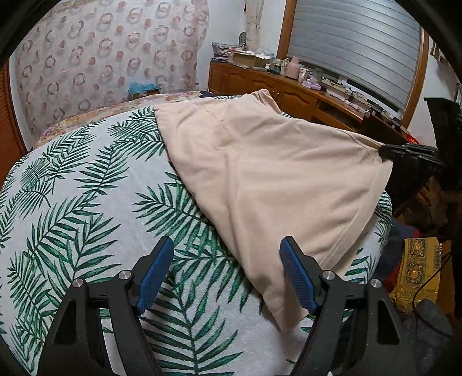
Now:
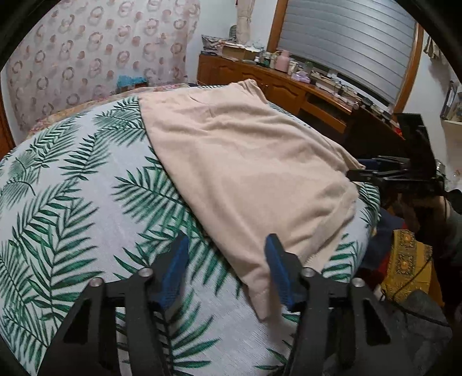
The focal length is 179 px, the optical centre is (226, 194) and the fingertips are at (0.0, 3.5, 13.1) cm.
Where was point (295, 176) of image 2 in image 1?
[312, 185]
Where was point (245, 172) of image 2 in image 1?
[263, 184]
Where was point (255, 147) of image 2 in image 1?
[271, 158]
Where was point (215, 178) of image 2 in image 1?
[234, 191]
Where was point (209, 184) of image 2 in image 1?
[228, 198]
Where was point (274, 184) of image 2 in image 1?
[291, 195]
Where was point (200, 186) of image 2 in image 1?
[219, 201]
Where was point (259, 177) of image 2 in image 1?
[276, 188]
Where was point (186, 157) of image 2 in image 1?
[204, 171]
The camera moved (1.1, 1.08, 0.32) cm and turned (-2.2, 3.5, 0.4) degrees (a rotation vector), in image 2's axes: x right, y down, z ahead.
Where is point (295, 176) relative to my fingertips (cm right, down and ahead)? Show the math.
Same point in image 1: (312, 185)
Lens distortion: small
Corrected for the turn = (312, 185) rotated by (2.2, -3.5, -0.4) degrees = (299, 178)
Disparity in x = 299 − 295 = 4 px, too small to triangulate
Estimated depth ≈ 16.5 cm
Right of the camera ≈ 6.7 cm
Down from the camera ≈ -1.7 cm
Offset = (right, down, depth) − fingertips = (6.7, -1.7, 16.5) − (0.0, 3.5, 13.1) = (6.7, -5.2, 3.4) cm
Between the fingers? no
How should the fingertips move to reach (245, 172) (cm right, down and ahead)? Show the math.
Same point in image 1: (263, 184)
Lens distortion: small
Corrected for the turn = (263, 184) rotated by (2.2, -3.5, -0.4) degrees = (252, 177)
Disparity in x = 252 − 245 = 7 px, too small to triangulate
Estimated depth ≈ 15.8 cm
Right of the camera = (x − centre x) × depth / focal length = (245 − 226) × 15.8 / 179 = 1.7 cm
Down from the camera = (y − centre y) × depth / focal length = (172 − 194) × 15.8 / 179 = -1.9 cm
Offset = (right, down, depth) − fingertips = (1.7, -1.9, 15.8) − (0.0, 3.5, 13.1) = (1.7, -5.4, 2.7) cm
Between the fingers? no
